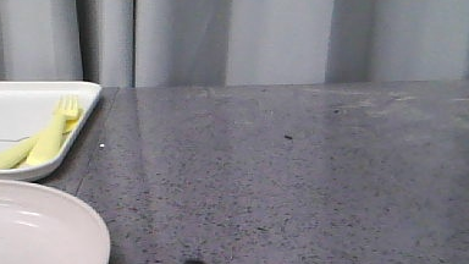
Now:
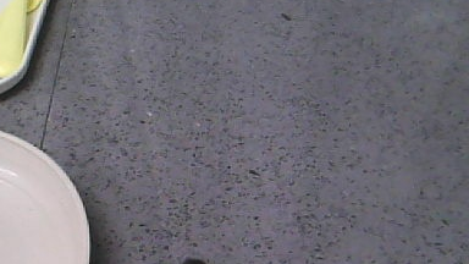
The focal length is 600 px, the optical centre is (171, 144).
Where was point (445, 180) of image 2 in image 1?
[439, 234]
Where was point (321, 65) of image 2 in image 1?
[321, 165]
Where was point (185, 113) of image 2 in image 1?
[198, 192]
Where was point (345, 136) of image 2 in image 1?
[344, 207]
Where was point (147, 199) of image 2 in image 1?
[162, 245]
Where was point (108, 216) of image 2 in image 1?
[126, 256]
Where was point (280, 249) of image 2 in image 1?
out of view
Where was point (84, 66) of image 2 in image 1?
[110, 165]
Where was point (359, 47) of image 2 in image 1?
[354, 154]
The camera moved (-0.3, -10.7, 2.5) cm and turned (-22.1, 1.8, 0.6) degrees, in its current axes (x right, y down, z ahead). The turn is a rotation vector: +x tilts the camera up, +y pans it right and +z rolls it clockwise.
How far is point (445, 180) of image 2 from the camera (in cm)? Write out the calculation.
In image 1: (439, 234)
Lens distortion: small
Without the rotation = (439, 234) rotated by (22.1, -1.8, -0.6) degrees = (421, -3)
Parallax in y = -3 - 180 = -183 px
Pixels from centre = -3 - 144 = -147 px
Depth = (focal length · move down - pixels from centre · move ahead) / parallax = (600 · (-10.7) - (-147) · 2.5) / (-183) = (-6420 - (-367.5)) / (-183) = -6052.5 / (-183) = 33.1 cm
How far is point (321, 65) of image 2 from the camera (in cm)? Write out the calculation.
In image 1: (321, 165)
Lens distortion: small
Without the rotation = (321, 165) rotated by (22.1, -1.8, -0.6) degrees = (309, -76)
Parallax in y = -76 - 65 = -141 px
Pixels from centre = -76 - 144 = -220 px
Depth = (focal length · move down - pixels from centre · move ahead) / parallax = (600 · (-10.7) - (-220) · 2.5) / (-141) = (-6420 - (-550)) / (-141) = -5870 / (-141) = 41.6 cm
